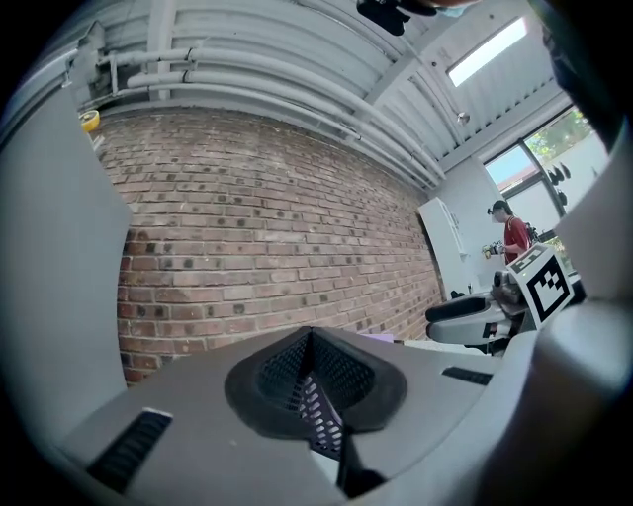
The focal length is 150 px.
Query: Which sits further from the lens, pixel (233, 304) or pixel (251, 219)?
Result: Pixel (251, 219).
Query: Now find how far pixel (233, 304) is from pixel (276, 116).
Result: Around 149.5 cm.
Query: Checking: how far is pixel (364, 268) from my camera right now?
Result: Around 86.5 cm.
